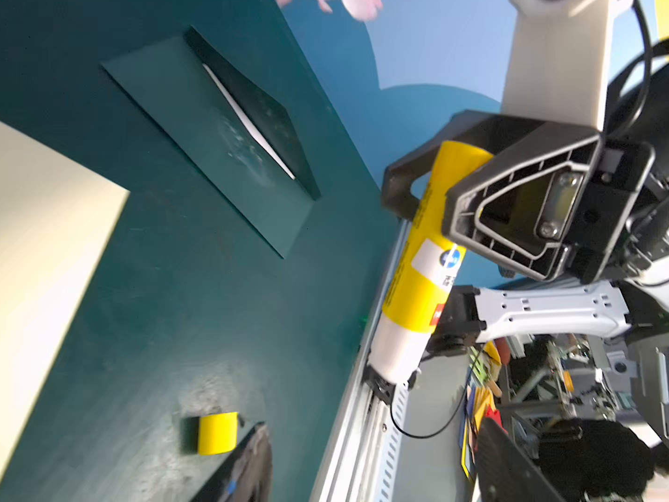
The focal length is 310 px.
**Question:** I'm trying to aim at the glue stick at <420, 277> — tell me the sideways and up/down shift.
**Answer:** Right by 0.7 in, up by 0.7 in

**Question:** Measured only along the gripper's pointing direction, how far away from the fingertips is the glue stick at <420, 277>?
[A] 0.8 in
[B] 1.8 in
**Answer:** [B]

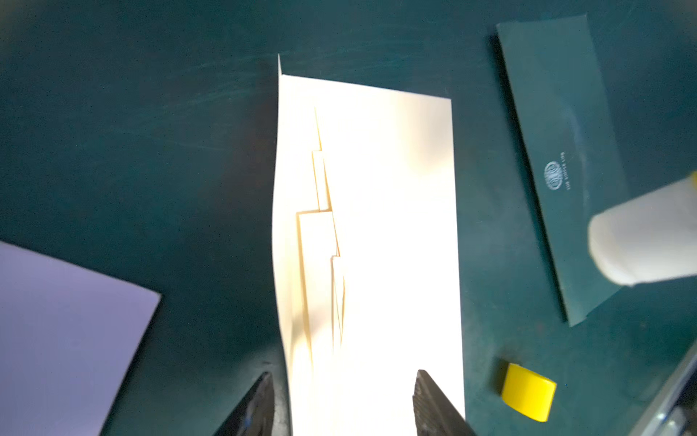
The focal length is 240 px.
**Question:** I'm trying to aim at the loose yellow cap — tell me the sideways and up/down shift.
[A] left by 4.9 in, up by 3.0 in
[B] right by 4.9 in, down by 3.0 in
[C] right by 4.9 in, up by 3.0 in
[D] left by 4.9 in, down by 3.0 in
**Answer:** [B]

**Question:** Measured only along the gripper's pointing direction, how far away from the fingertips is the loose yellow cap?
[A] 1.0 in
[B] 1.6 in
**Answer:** [B]

